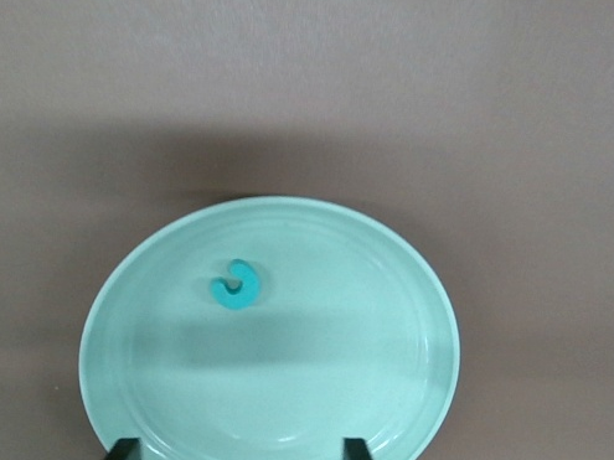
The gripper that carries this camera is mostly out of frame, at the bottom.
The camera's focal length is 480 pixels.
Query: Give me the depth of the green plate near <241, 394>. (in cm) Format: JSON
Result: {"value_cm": 27.7}
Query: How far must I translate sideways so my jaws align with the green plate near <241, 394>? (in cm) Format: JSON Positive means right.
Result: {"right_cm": -0.7}
